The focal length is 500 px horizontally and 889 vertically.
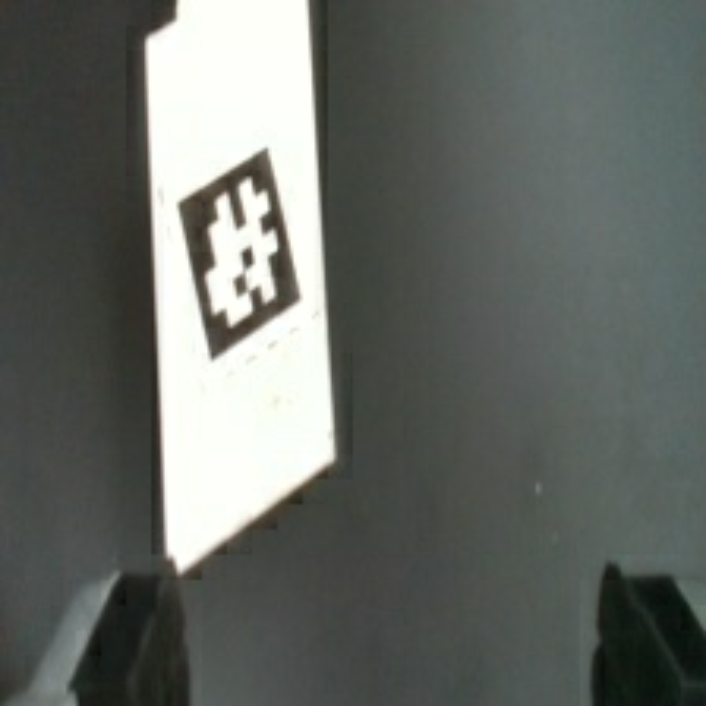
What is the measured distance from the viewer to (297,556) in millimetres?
133

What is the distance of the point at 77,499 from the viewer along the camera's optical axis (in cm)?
13.0

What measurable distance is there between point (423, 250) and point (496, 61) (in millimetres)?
39

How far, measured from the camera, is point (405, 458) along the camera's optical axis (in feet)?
0.452

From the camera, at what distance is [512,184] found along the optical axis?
146 millimetres

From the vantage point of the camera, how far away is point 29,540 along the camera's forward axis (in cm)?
12.8

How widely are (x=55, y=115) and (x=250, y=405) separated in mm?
82

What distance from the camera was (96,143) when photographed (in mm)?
137

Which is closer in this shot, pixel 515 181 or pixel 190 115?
pixel 190 115

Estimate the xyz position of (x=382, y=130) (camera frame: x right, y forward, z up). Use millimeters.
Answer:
(7, 144, 35)

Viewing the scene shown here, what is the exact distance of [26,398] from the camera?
13.1cm

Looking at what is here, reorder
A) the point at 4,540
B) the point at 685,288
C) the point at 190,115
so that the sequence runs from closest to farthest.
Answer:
the point at 190,115, the point at 4,540, the point at 685,288

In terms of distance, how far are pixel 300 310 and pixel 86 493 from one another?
0.228ft

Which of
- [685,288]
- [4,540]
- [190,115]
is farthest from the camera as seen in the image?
[685,288]

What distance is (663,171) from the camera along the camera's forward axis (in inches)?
5.90

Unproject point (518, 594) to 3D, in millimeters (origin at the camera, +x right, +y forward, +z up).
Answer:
(44, 137, -38)

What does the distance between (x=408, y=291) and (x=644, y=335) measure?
2.74 inches

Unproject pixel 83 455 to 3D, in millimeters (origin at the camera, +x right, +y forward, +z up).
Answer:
(-72, 131, -16)

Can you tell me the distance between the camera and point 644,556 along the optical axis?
140mm

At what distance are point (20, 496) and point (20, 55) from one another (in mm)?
67

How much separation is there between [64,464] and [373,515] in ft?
0.266
